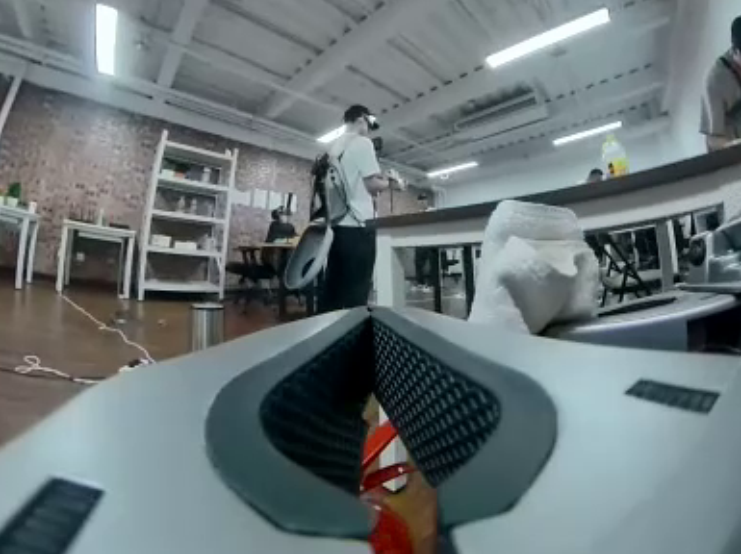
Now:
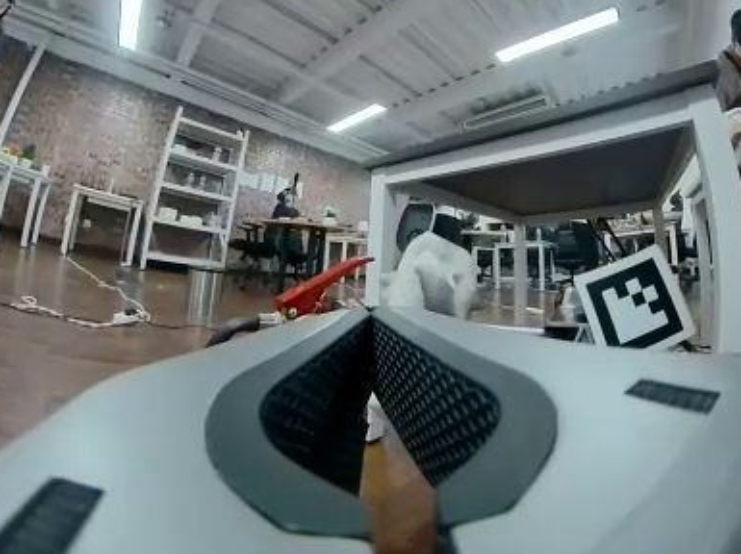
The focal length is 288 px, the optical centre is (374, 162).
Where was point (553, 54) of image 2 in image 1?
[543, 56]
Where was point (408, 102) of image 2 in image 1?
[398, 108]
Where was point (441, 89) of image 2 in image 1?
[430, 93]
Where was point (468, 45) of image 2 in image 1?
[457, 50]
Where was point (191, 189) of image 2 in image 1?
[183, 214]
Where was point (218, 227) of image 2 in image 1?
[214, 250]
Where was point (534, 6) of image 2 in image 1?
[522, 8]
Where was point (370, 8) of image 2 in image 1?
[354, 18]
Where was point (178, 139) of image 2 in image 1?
[165, 163]
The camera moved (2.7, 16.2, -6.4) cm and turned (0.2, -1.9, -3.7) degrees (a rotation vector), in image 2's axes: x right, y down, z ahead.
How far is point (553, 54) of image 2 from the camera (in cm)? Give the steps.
Match in image 1: (543, 56)
Lens distortion: too large to triangulate
Depth by eye ≈ 329.3 cm
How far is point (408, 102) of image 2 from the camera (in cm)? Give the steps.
Match in image 1: (398, 108)
Lens distortion: small
Corrected for the turn = (398, 108) rotated by (-0.2, 1.9, 3.7) degrees = (411, 111)
Shift in y = 111 - 102 = 9 px, too small to triangulate
Depth by eye ≈ 501.3 cm
